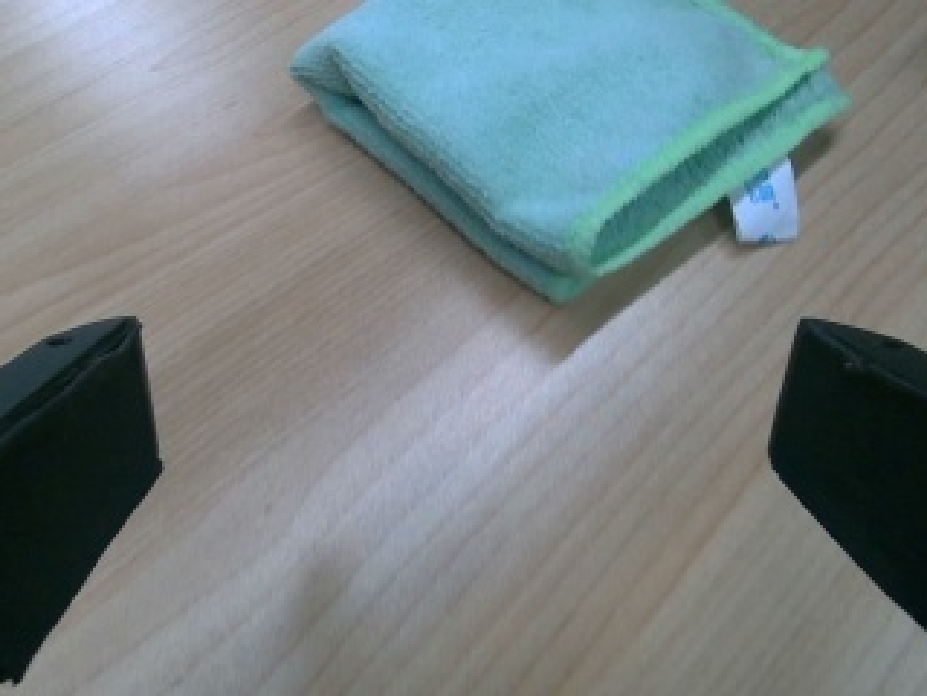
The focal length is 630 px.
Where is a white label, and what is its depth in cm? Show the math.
Location: (766, 198)
Edge pixels: (759, 171), (772, 242)
Apparent size = √((772 − 759)² + (242 − 171)²) = 72 px
Physical size ≈ 2.1 cm
Depth = focal length × physical size / apparent size = 630 × 2.1 / 72 = 18.4 cm
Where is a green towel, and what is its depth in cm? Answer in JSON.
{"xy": [569, 117], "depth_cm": 17.3}
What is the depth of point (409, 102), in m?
0.176
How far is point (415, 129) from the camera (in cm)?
17.4
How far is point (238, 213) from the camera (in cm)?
19.5
